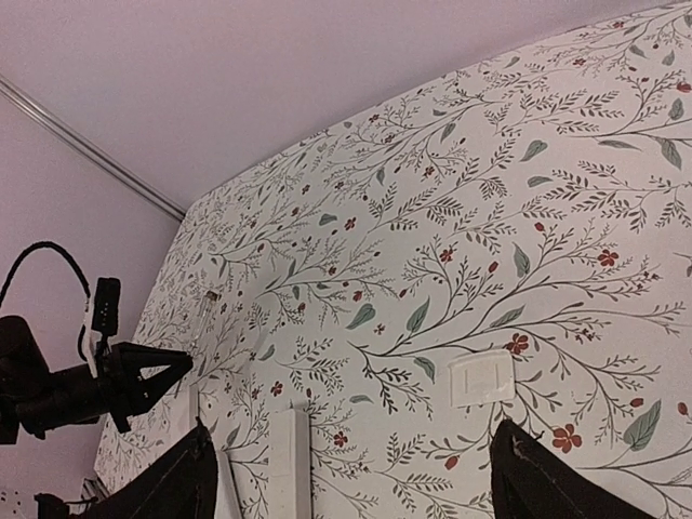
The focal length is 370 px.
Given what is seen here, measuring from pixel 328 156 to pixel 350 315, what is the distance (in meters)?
0.286

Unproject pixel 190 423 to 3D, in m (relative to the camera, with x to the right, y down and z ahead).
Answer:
(-0.207, 0.219, 0.425)

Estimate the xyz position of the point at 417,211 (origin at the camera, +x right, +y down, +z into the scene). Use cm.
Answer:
(7.1, -4.7, 36.4)

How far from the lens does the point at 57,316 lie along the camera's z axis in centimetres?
64.3

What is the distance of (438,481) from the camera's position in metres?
0.217

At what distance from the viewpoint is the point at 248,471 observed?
0.327 metres

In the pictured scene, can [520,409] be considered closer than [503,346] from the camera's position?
Yes

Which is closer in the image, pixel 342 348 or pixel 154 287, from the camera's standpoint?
pixel 342 348

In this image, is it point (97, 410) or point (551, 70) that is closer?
point (97, 410)

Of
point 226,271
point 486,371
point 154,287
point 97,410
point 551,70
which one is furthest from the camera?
point 154,287

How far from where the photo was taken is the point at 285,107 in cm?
59.4

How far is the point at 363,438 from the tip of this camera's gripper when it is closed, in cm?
20.1

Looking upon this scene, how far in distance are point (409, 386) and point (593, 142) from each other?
262mm

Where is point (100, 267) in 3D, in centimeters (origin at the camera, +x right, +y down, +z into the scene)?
(-59.5, 2.3, 75.0)

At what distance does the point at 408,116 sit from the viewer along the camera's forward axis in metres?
0.464

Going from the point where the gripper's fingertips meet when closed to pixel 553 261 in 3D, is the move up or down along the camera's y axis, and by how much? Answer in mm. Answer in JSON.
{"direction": "up", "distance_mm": 50}

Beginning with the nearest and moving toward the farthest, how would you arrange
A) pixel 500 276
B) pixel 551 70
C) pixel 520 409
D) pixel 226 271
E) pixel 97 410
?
pixel 520 409 → pixel 500 276 → pixel 97 410 → pixel 551 70 → pixel 226 271

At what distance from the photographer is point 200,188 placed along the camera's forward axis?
0.844 meters

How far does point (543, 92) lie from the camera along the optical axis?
32.9 cm

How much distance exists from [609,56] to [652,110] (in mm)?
104

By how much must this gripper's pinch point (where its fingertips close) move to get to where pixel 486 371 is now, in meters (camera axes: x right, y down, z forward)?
(0.095, 0.027, 0.143)

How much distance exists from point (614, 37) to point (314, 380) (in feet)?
1.652

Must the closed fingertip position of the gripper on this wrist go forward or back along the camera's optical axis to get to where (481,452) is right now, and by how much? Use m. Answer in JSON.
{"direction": "forward", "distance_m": 0.117}

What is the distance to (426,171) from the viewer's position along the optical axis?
0.386m

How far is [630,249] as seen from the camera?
206 millimetres

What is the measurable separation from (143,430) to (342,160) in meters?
0.543

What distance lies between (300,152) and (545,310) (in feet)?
1.620
